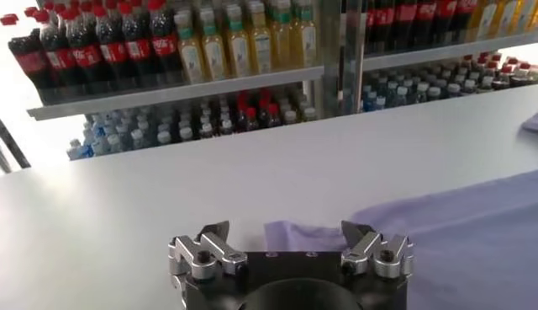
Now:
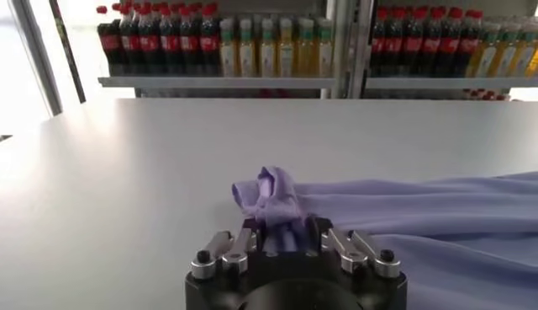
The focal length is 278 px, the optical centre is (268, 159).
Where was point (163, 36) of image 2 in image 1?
[103, 45]
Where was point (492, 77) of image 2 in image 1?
[493, 37]
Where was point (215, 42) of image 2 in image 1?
[172, 43]
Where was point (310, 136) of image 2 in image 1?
[372, 201]
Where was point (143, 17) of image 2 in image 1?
[70, 22]
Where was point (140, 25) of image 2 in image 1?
[69, 34]
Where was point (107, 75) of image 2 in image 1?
[39, 105]
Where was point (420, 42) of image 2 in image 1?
[415, 9]
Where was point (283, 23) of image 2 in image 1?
[254, 7]
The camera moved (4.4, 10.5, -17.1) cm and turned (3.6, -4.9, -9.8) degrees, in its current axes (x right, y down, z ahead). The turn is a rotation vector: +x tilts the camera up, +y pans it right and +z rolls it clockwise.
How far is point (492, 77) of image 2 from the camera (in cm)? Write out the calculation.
Match in image 1: (493, 37)
Lens distortion: small
Corrected for the turn = (493, 37) rotated by (-3.6, 4.9, 9.8) degrees = (547, 92)
Shift in x = 547 − 492 = 55 px
Pixels from centre = 547 − 268 = 279 px
Depth = (focal length × move right − pixels from centre × move ahead) ÷ shift = (278 × 4.4 − 279 × (-17.1)) ÷ 55 = (1223.2 − (-4770.9)) ÷ 55 = 5994.1 ÷ 55 = 109.0 cm
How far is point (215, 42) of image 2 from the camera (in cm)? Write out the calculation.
Match in image 1: (172, 43)
Lens distortion: small
Corrected for the turn = (172, 43) rotated by (-3.6, 4.9, 9.8) degrees = (218, 53)
Shift in y = 53 − 42 = 11 px
Pixels from centre = 53 − 159 = -106 px
Depth = (focal length × move down − pixels from centre × move ahead) ÷ shift = (278 × 10.5 − (-106) × (-17.1)) ÷ 11 = (2919 − 1812.6) ÷ 11 = 1106.4 ÷ 11 = 100.6 cm
